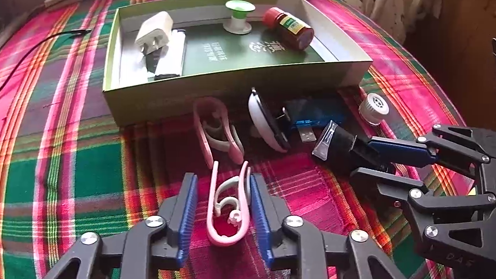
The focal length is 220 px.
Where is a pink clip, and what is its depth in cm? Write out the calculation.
Location: (211, 107)
Edge pixels: (198, 138), (233, 126)
Span in pixels = √((233 − 198)² + (138 − 126)²) = 37 px
Physical span ≈ 2.4 cm
Depth = focal length × physical span / span in pixels = 220 × 2.4 / 37 = 14.3 cm
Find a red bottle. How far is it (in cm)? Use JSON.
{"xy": [297, 35], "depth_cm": 20.7}
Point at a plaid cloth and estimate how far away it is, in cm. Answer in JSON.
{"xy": [43, 169], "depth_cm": 12.1}
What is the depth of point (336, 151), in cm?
13.3
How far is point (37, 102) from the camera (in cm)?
15.9
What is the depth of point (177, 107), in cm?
15.2
